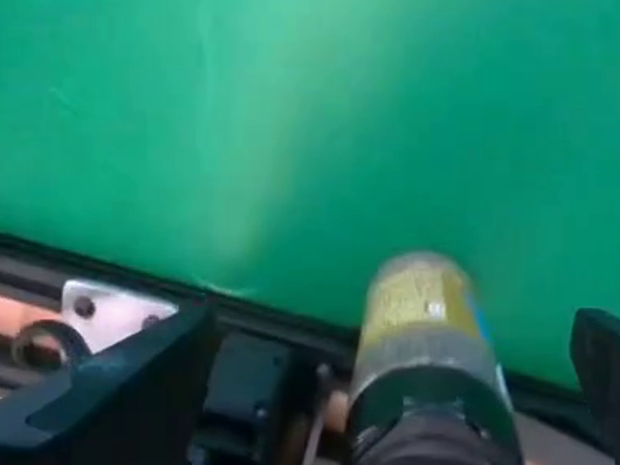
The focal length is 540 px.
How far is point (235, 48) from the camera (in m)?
0.20
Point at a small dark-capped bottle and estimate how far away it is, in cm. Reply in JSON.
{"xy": [430, 374], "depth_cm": 13.4}
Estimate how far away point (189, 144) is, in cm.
21.7
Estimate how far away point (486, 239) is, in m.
0.21
